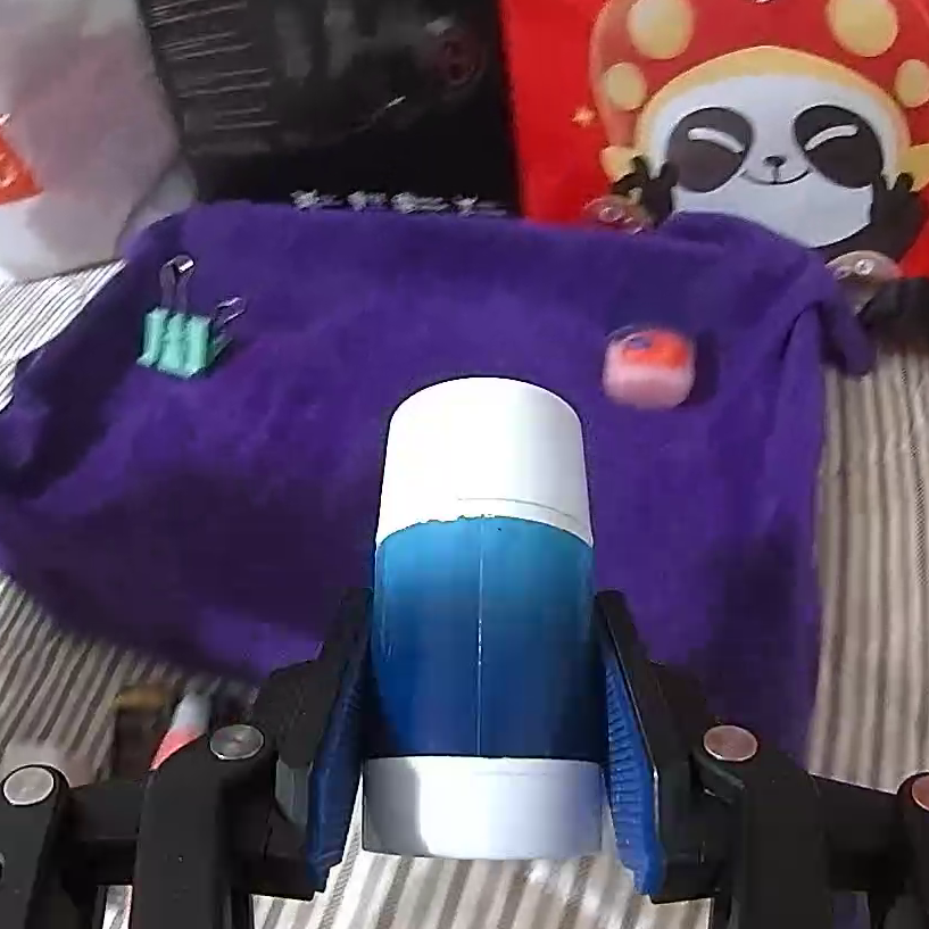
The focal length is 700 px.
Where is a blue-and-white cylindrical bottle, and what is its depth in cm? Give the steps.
Location: (482, 558)
Edge pixels: (370, 617), (595, 620)
Span in pixels = √((595 − 370)² + (620 − 617)²) = 225 px
Real span ≈ 3.4 cm
Distance = focal length × real span / span in pixels = 700 × 3.4 / 225 = 10.6 cm
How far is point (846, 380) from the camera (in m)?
0.267
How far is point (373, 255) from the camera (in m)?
0.325
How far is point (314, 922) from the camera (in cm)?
15.9
